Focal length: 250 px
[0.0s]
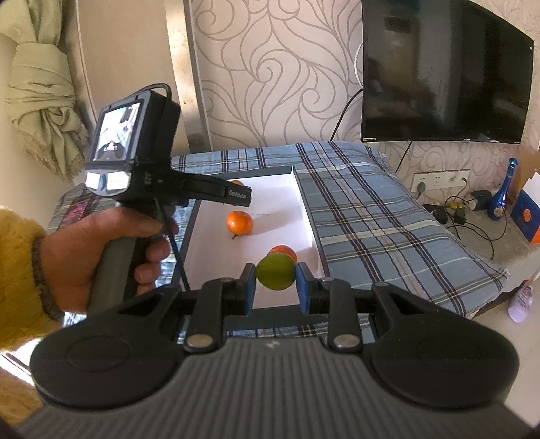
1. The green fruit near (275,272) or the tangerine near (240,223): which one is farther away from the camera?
the tangerine
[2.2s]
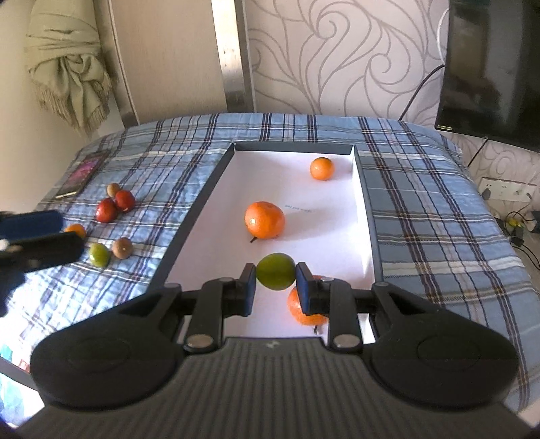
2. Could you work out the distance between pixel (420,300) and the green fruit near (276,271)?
0.086 metres
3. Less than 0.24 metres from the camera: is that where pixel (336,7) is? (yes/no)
no
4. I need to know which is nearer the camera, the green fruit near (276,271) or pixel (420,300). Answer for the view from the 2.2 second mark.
pixel (420,300)
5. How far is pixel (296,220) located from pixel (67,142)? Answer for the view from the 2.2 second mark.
0.704 metres
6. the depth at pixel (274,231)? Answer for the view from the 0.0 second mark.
0.377 metres
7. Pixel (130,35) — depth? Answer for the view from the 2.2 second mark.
0.442 metres
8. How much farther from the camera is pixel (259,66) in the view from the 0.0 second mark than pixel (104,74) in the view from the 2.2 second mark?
0.148 metres
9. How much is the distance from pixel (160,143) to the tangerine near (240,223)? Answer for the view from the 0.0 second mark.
0.205 metres
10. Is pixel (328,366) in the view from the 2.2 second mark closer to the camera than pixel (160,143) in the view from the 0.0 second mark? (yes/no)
yes
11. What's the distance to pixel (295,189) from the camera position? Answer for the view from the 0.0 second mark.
0.451 metres
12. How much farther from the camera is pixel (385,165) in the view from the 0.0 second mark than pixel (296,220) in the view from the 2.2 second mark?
0.325 metres
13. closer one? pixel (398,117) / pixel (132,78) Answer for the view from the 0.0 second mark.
pixel (132,78)
